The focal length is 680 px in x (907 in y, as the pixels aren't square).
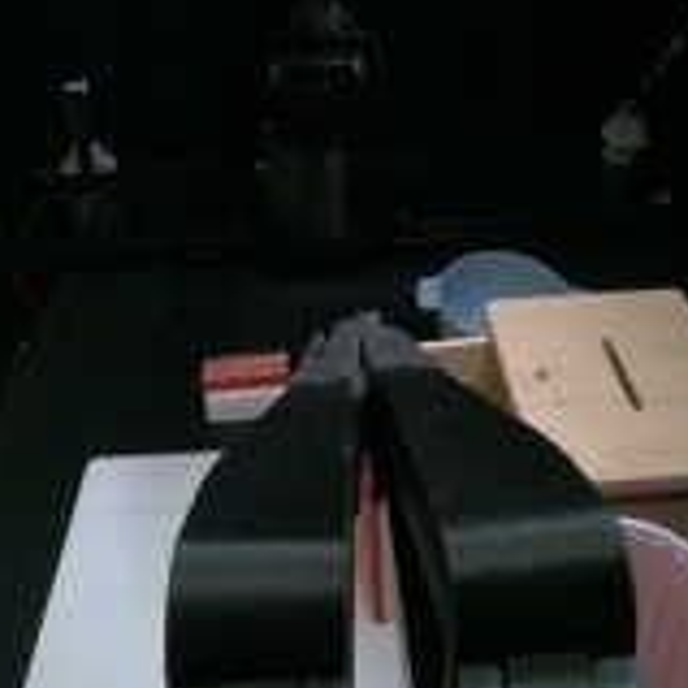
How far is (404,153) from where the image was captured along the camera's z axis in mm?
909

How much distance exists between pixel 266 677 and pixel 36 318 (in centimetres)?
68.0

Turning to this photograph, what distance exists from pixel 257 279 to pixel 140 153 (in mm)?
276

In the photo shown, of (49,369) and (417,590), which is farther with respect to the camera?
(49,369)

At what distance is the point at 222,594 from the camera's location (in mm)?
72

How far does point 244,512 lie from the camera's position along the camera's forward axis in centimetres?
8.0

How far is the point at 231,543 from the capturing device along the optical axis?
0.247 ft

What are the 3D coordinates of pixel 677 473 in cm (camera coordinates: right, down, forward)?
(18.7, 5.4, 38.7)

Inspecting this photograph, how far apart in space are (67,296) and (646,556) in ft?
1.89

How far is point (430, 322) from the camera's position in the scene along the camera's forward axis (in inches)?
26.39

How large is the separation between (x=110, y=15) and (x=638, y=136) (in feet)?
2.29

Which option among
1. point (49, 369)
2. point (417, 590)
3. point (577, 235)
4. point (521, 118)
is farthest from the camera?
point (521, 118)

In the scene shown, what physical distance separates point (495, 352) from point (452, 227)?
12.68 inches

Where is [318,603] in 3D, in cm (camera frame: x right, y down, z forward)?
(-0.3, 2.0, 7.2)

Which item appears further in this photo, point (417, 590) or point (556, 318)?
point (556, 318)

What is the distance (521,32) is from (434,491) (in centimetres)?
87.6

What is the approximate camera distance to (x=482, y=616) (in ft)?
0.24

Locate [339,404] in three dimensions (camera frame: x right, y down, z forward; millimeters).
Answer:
(-1, 7, 105)

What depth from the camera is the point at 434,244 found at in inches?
30.16

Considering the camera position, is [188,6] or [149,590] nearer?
[149,590]

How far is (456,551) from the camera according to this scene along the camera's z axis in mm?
76

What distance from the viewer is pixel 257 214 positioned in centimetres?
76.9

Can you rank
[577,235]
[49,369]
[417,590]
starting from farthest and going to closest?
[577,235]
[49,369]
[417,590]
